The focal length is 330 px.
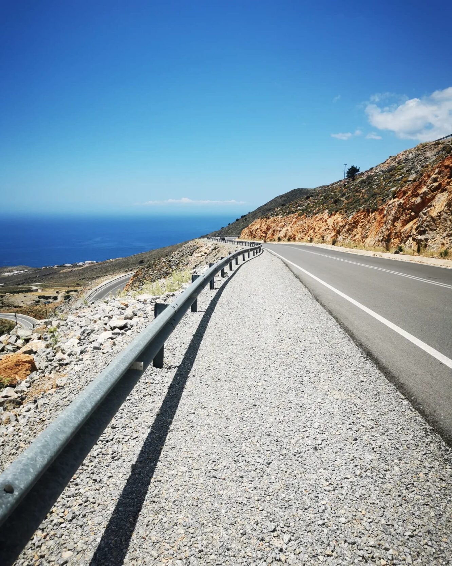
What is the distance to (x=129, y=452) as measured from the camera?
2393 millimetres

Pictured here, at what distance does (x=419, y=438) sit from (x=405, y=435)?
99 mm

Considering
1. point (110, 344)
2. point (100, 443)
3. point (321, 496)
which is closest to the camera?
point (321, 496)

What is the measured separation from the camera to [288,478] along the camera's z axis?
2.13 metres

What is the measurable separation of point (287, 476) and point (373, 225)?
32.5m

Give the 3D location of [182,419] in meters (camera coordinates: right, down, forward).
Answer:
(-0.37, 1.17, 2.79)

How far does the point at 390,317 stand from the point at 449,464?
13.3ft

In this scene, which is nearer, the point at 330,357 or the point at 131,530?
the point at 131,530

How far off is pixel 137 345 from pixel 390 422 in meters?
2.25

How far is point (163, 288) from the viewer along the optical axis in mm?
11609

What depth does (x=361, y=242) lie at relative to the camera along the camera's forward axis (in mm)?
31719

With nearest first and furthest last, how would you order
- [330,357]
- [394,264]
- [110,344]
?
[330,357], [110,344], [394,264]

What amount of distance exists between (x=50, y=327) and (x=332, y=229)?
123 ft

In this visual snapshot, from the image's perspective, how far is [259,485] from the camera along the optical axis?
2.08 m

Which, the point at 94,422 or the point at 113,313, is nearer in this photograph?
the point at 94,422

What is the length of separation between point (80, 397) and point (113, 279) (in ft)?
246

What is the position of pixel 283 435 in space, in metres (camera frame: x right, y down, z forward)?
(0.45, 1.19, 2.56)

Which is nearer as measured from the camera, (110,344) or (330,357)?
(330,357)

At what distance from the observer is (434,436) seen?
255 centimetres

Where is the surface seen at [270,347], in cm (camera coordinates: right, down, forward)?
(59, 86, 434)

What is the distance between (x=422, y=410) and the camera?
2.93 meters

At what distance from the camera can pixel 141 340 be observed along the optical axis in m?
3.01

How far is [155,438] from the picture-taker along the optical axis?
2.55 meters
